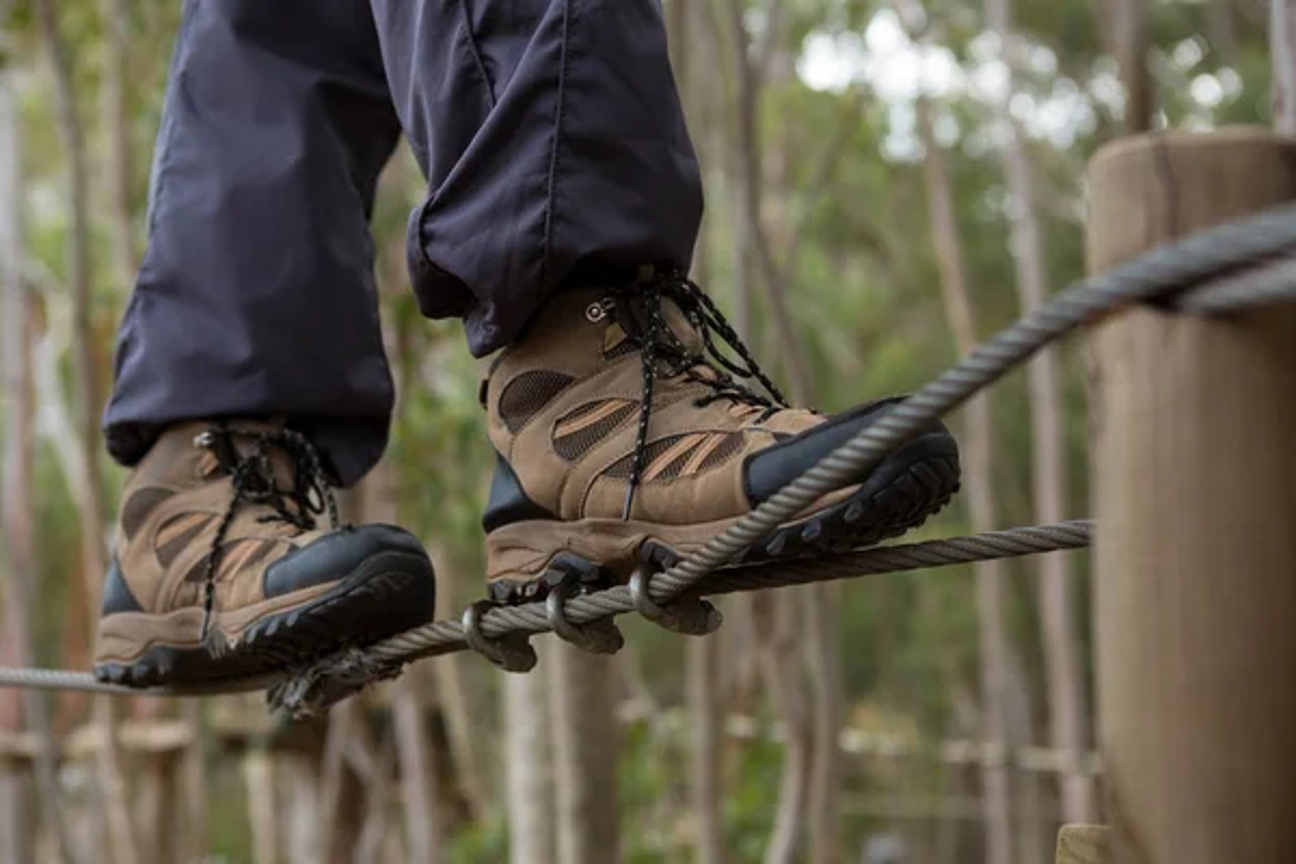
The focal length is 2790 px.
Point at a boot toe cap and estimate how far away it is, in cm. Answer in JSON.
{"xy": [824, 443], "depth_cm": 154.8}
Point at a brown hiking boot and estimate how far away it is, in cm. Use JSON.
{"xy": [668, 448], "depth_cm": 164.9}
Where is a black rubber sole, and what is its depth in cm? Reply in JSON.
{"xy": [802, 536], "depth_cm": 153.8}
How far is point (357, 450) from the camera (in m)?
1.973
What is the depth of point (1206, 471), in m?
1.198
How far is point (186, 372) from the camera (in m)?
1.920
